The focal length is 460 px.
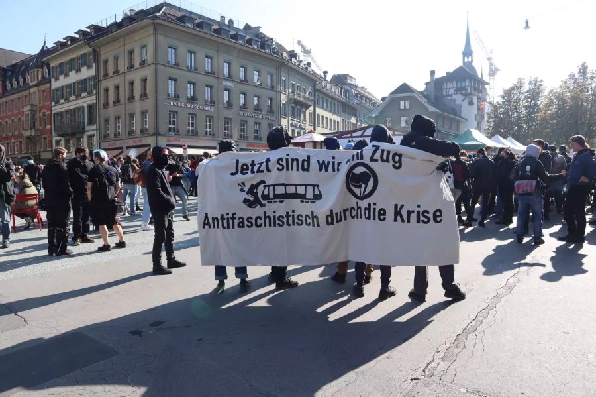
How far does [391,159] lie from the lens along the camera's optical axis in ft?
16.3

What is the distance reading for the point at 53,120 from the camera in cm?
5434

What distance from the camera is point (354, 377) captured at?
10.9 feet

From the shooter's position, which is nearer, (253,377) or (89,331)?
(253,377)

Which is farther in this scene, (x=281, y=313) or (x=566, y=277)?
(x=566, y=277)

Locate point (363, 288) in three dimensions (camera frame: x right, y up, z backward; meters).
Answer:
(0.76, -1.05, -5.33)

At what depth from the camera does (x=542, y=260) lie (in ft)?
23.4

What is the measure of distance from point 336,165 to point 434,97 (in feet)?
232

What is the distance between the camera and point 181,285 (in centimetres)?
591

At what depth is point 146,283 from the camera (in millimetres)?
6031

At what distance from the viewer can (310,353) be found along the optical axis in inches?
147

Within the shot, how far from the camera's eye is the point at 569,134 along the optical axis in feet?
138

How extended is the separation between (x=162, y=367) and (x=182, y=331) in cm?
74

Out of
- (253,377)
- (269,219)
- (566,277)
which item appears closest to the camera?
(253,377)

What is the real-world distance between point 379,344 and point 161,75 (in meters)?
40.7

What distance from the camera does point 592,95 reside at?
41.2m

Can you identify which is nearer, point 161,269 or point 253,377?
point 253,377

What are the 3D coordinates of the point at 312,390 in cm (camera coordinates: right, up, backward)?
(10, -131, -313)

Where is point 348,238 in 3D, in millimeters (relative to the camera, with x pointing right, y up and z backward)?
(562, -441, -5062)

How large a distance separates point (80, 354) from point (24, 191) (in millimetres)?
7579

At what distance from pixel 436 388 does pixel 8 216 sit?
28.7ft

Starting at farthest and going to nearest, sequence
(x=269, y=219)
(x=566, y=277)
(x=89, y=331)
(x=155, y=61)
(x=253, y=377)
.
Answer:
1. (x=155, y=61)
2. (x=566, y=277)
3. (x=269, y=219)
4. (x=89, y=331)
5. (x=253, y=377)

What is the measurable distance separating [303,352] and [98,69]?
4945 cm
